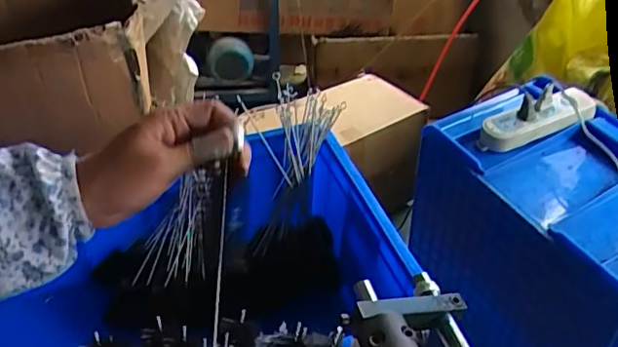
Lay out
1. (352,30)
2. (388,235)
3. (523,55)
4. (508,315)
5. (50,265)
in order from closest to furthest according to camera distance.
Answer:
1. (50,265)
2. (388,235)
3. (508,315)
4. (523,55)
5. (352,30)

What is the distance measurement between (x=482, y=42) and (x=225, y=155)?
1.998 meters

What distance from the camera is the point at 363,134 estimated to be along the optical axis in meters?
1.417

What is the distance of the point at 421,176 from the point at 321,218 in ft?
0.643

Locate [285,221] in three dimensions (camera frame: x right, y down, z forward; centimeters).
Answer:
(-3.9, 8.0, 92.0)

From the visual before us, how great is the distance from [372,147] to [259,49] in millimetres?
872

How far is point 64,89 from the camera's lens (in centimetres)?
101.7

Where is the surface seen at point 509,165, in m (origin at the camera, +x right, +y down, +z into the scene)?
(0.299, -0.012, 0.832)

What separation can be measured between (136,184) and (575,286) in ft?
2.008

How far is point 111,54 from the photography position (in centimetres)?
101.2

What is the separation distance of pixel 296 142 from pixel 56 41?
1.458ft

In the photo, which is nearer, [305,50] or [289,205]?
[289,205]

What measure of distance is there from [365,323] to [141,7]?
986 mm

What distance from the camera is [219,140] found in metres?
0.359

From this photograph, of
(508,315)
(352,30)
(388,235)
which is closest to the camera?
(388,235)

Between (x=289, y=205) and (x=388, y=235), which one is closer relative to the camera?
(x=388, y=235)

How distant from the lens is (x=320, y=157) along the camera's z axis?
3.018ft

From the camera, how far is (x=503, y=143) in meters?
0.841

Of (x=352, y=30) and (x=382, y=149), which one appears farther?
(x=352, y=30)

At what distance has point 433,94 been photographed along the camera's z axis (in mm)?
2295

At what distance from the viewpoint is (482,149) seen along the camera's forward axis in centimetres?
85.8

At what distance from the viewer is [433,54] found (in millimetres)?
2081

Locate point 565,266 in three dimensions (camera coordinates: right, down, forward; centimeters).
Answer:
(33.8, 12.2, 73.4)
